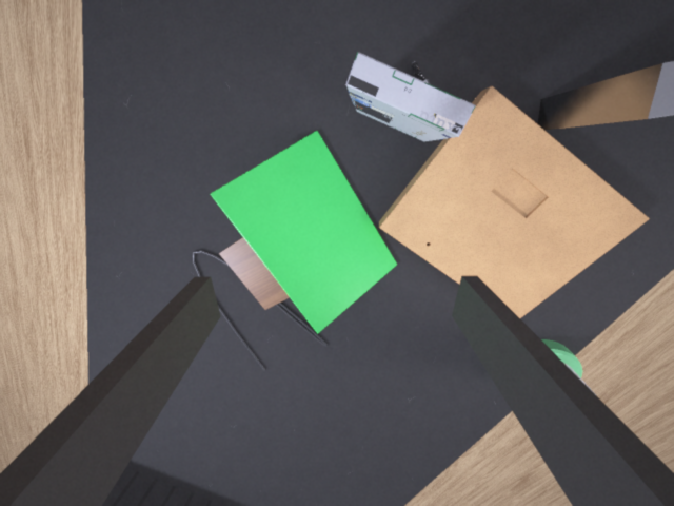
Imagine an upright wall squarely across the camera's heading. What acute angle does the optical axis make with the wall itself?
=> 24 deg
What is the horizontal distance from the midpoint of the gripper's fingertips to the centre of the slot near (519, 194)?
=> 16 centimeters
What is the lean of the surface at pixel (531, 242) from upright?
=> 90 deg
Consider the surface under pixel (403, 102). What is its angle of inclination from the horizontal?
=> 1 deg
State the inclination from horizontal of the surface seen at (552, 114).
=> 90 deg
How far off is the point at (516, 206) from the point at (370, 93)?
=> 19 centimeters
